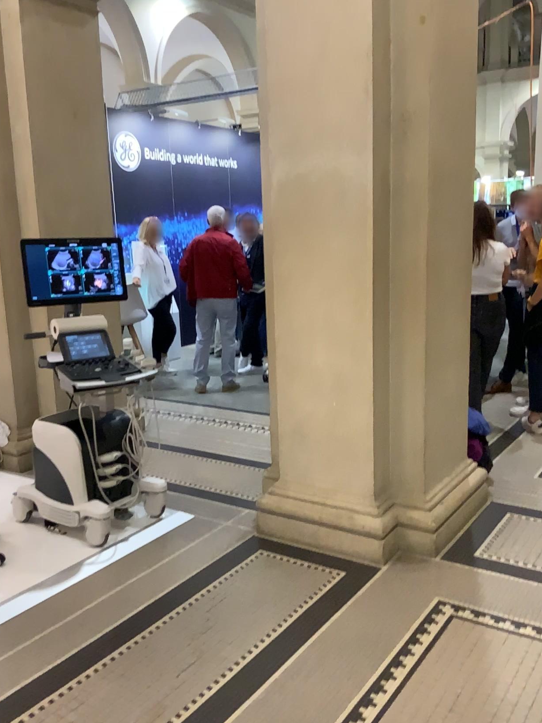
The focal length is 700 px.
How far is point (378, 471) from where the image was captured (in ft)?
11.2

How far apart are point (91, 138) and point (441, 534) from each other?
3551 millimetres

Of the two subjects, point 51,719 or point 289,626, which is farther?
point 289,626

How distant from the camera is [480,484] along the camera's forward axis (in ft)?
12.6

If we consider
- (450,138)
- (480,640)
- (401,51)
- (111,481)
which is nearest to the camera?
(480,640)

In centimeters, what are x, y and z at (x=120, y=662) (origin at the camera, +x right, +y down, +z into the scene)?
(-55, 110, 258)

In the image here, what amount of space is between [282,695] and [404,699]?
40 cm

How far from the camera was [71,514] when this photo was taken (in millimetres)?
3504

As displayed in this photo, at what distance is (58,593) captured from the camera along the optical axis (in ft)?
10.1

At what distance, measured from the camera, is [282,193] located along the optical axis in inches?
130

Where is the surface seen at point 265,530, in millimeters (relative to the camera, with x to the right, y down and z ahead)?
(-25, 867, 3595)

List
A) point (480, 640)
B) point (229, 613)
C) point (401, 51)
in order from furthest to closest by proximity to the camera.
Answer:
point (401, 51) → point (229, 613) → point (480, 640)

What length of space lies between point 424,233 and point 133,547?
6.82 feet

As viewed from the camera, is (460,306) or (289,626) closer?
(289,626)

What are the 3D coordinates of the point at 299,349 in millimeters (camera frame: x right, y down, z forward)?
(137, -60, 3409)

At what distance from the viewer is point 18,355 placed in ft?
14.8

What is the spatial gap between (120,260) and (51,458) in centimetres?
110

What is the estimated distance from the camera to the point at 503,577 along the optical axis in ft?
10.1

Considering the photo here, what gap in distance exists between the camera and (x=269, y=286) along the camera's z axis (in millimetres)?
3409

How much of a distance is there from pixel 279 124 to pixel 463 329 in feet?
4.35

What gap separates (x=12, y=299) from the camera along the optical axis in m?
4.49

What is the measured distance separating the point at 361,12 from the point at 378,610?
2476mm

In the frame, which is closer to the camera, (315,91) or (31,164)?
(315,91)
